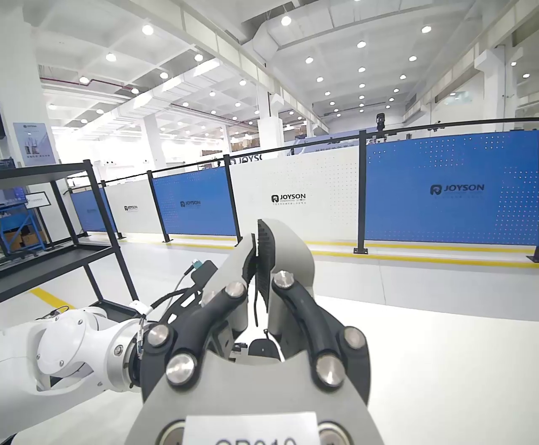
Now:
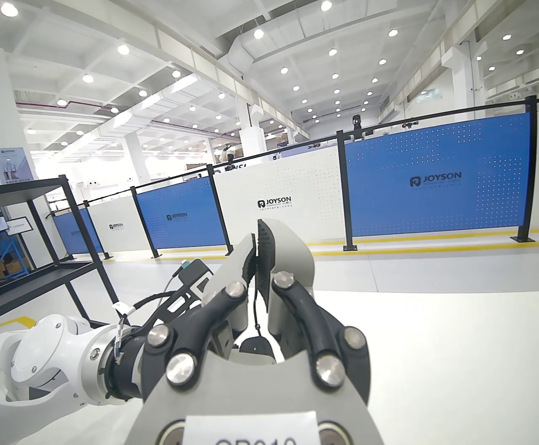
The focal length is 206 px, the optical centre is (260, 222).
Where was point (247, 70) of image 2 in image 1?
[271, 57]
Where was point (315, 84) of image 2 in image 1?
[339, 76]
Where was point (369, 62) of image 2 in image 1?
[399, 58]
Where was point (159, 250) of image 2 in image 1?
[170, 235]
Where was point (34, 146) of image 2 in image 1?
[55, 122]
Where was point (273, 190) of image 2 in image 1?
[288, 185]
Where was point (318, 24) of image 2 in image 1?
[348, 14]
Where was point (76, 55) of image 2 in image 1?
[101, 33]
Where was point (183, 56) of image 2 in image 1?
[207, 39]
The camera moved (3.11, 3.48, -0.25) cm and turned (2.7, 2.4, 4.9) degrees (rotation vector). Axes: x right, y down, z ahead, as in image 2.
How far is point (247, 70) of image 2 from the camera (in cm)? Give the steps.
Match in image 1: (271, 57)
Lens distortion: too large to triangulate
Depth ≈ 411.2 cm
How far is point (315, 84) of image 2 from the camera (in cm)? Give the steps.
Match in image 1: (339, 76)
Lens distortion: too large to triangulate
Depth ≈ 525.7 cm
